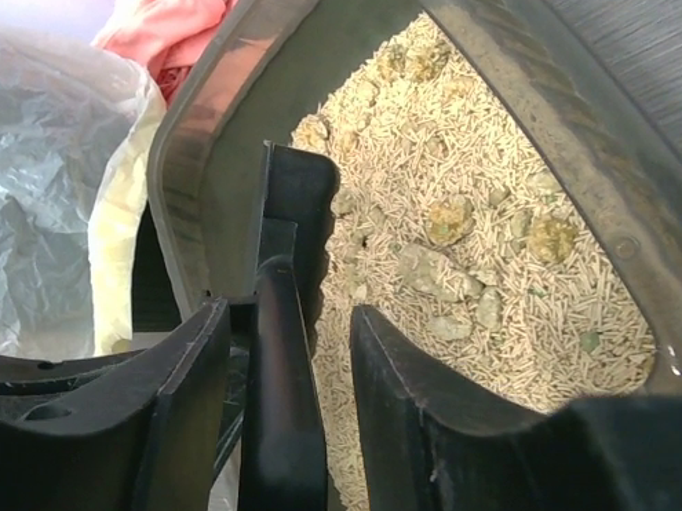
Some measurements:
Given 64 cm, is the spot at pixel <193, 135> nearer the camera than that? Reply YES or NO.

YES.

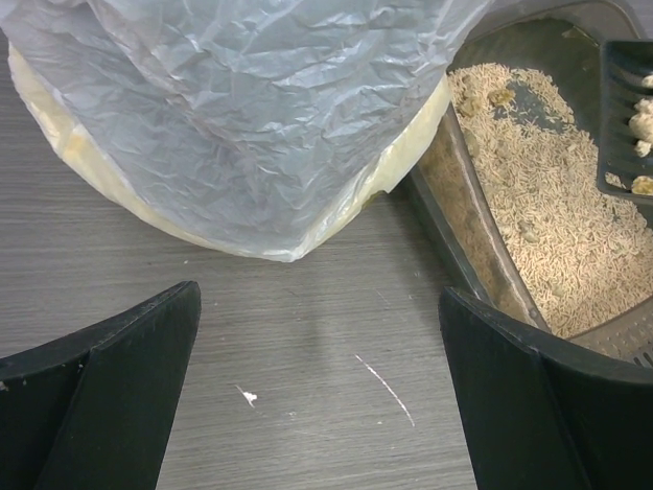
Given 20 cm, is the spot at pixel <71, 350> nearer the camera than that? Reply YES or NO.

YES.

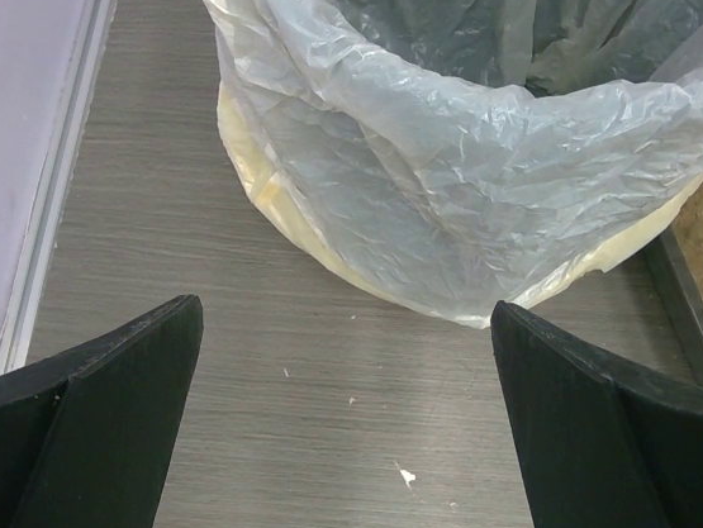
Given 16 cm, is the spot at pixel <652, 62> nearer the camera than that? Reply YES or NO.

NO.

